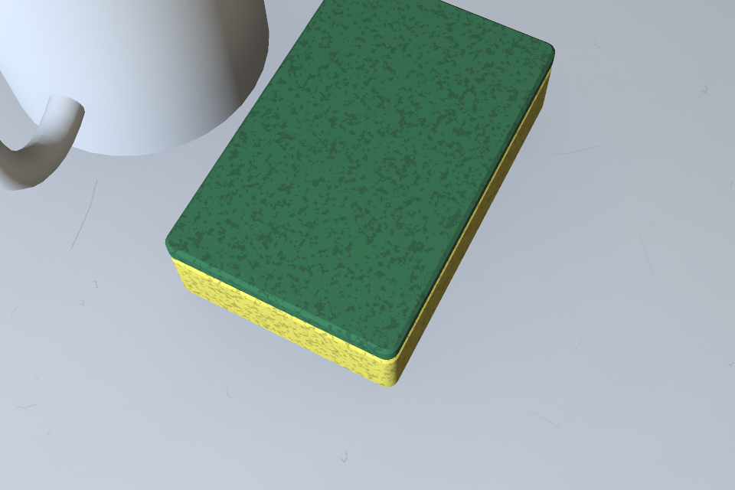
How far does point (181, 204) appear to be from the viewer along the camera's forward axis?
0.976 feet

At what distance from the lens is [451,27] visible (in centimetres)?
28.7

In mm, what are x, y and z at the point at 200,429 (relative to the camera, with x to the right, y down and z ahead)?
(-43, 48, 269)

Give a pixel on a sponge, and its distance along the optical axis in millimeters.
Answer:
(363, 177), 267 millimeters

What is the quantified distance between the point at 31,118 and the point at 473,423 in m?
0.157

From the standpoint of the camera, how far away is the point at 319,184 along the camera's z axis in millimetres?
267

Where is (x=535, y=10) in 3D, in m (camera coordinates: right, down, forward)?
(0.052, -0.073, 0.324)

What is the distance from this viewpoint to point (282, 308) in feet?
0.839

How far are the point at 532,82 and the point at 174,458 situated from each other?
0.445 ft

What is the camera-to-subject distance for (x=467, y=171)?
0.267 metres

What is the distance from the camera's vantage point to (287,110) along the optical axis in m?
0.277

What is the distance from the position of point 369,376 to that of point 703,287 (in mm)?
94

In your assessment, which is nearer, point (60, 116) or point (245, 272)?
point (245, 272)

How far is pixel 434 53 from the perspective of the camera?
0.283 metres

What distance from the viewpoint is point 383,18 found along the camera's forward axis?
28.9cm

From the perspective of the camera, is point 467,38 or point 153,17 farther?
point 467,38

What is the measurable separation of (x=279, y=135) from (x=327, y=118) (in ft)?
0.045

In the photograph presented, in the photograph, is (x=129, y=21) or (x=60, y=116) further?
(x=60, y=116)
